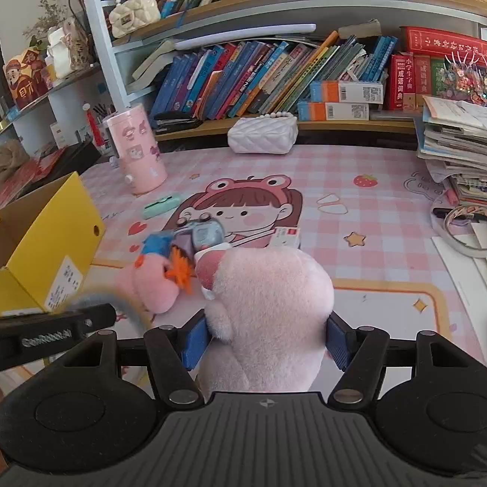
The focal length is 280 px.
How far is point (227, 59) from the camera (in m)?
0.524
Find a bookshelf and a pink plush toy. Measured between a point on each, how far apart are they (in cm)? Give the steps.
Bookshelf: at (275, 86), depth ≈ 55.1 cm
Pink plush toy: at (272, 311), depth ≈ 11.6 cm
Difference in the image plane ≈ 38.9 cm
Depth difference = 55.1 - 11.6 = 43.5 cm
Distance = √(difference in the image plane² + depth difference²) = √(38.9² + 43.5²) = 58.4 cm
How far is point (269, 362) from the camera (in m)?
0.112
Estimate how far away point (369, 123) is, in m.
0.484
